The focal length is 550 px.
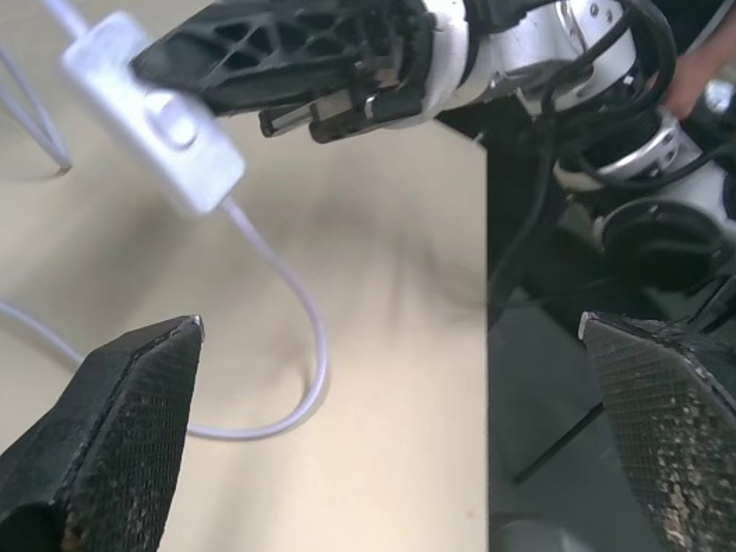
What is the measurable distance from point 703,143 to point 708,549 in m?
0.299

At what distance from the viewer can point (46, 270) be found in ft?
0.785

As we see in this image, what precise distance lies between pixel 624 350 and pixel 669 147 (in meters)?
0.254

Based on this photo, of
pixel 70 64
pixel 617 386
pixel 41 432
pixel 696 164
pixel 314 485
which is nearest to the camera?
pixel 41 432

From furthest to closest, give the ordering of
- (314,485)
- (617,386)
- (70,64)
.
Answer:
(314,485) > (70,64) > (617,386)

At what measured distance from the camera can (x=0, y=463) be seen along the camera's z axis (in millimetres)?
59

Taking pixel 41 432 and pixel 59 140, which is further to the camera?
pixel 59 140

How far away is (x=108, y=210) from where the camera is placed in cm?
28.3

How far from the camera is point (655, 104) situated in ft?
0.912

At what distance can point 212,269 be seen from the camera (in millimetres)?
289

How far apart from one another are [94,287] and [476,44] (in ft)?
0.652

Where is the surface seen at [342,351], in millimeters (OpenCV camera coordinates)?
(-14, 40, 293)

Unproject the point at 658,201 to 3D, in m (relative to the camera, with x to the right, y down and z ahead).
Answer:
(0.163, -0.042, 0.313)

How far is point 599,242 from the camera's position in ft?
1.142

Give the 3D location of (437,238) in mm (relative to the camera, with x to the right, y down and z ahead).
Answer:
(53, -29, 424)

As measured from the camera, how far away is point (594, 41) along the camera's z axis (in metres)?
0.255

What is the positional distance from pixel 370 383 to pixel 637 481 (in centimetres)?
20.9

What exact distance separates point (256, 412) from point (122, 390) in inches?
7.11

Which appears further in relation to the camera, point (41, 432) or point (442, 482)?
point (442, 482)

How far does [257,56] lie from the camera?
6.67 inches

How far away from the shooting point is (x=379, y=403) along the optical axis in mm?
279

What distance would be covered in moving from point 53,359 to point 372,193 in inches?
10.58

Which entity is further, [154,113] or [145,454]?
[154,113]
